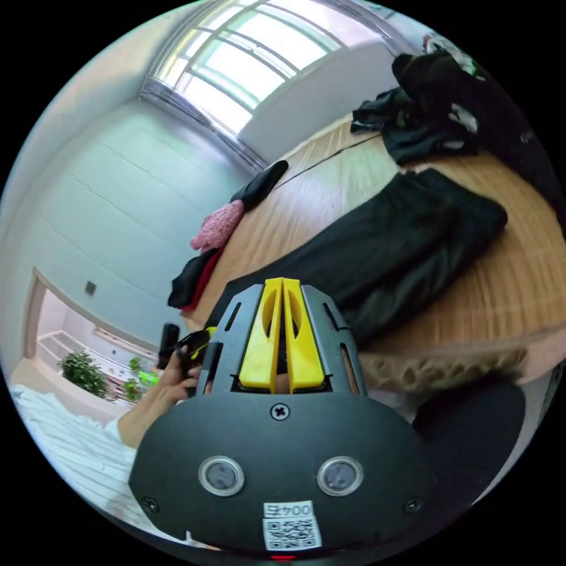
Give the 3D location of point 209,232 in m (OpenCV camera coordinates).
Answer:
(-0.510, -0.389, 1.067)

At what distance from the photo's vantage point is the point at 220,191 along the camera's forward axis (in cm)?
229.3

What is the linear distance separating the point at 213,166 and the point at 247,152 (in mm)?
618

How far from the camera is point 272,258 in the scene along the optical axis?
54.3 centimetres

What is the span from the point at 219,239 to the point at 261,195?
42.2 centimetres

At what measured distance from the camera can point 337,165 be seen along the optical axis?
1.783 ft

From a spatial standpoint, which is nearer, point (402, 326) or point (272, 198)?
point (402, 326)

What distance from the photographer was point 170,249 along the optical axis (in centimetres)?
179.7

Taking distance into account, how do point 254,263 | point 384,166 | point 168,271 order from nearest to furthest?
point 384,166
point 254,263
point 168,271

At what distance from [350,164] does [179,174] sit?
2536 millimetres

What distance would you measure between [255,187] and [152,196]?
173.9cm

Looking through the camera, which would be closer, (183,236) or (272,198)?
(272,198)

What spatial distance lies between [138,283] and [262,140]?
2728 mm

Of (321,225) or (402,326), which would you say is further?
(321,225)

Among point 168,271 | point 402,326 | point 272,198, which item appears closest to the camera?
point 402,326

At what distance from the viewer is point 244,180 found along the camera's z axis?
261.1 centimetres

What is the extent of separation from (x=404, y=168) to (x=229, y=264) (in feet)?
2.729

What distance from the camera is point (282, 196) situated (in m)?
0.767

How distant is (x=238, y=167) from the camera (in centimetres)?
251.1

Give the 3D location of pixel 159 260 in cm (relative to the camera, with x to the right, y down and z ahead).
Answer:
(-151.0, -33.8, 169.8)

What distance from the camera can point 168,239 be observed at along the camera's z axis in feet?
5.830

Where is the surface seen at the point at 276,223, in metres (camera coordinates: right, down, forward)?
(-0.023, -0.265, 0.656)

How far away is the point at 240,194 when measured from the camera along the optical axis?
116.6 centimetres
